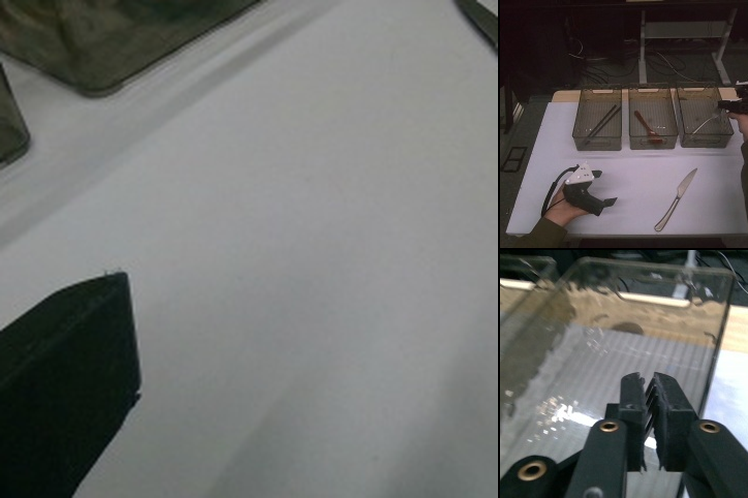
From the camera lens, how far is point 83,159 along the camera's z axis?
0.203 metres

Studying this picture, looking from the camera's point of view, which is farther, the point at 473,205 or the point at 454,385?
the point at 473,205

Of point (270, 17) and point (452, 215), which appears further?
point (270, 17)

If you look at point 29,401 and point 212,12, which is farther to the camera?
point 212,12

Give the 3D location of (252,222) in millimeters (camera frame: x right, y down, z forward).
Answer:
(2, -9, 180)

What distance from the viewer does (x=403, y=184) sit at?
0.189 metres

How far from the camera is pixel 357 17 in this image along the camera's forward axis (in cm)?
27.2

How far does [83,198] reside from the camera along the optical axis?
190mm

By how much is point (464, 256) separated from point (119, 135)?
5.52 inches

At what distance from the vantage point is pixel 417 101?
0.224 meters

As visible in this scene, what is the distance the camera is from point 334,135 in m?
0.209

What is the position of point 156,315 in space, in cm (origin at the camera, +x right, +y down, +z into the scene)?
(-2.7, 2.0, 15.8)

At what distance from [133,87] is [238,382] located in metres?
0.147

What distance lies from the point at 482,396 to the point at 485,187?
0.294 ft

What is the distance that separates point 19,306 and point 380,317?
108mm

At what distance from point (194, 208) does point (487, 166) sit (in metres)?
0.118

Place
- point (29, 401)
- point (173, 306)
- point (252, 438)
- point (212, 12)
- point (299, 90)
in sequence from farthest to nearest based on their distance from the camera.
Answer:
point (212, 12) → point (299, 90) → point (173, 306) → point (252, 438) → point (29, 401)

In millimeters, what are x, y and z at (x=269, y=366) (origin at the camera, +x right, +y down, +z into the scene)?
(6, 34, 145)

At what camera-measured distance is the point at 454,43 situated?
256mm

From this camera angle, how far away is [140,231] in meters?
0.180

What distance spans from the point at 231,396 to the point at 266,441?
0.052ft

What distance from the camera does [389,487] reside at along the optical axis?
12.1 cm

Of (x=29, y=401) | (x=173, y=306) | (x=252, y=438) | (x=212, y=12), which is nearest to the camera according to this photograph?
(x=29, y=401)
